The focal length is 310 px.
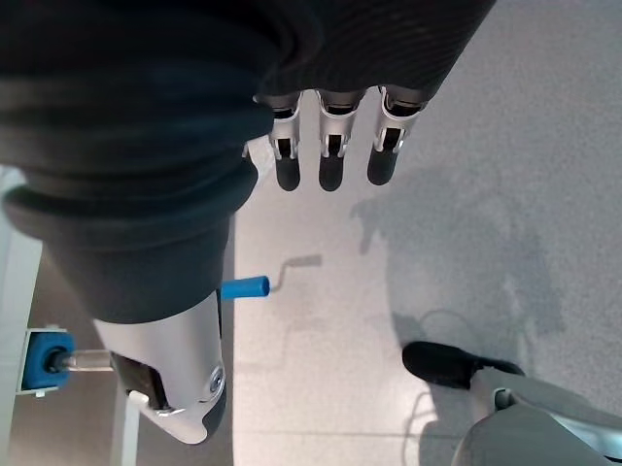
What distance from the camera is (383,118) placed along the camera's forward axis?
0.477 ft

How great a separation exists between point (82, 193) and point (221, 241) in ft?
0.11

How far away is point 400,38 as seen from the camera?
0.230 feet

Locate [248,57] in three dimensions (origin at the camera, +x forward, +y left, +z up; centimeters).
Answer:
(6.0, 1.0, 3.7)

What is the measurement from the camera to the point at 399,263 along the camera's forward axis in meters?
0.65

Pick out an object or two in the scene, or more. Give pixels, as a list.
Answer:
- blue handle (243, 288)

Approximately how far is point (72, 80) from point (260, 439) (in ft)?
2.37

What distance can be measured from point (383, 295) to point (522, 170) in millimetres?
376

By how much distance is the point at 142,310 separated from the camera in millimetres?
83

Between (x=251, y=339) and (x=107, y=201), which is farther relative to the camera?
(x=251, y=339)

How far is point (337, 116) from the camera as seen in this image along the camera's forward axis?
160mm

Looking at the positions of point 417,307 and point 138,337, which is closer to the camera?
point 138,337

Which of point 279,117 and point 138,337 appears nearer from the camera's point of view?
point 138,337

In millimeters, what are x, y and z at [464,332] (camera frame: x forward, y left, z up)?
(587, -317, -161)

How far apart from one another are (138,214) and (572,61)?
0.94 m

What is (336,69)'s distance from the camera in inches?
3.07

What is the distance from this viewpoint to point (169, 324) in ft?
0.29

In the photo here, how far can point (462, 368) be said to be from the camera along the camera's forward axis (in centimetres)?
53.6
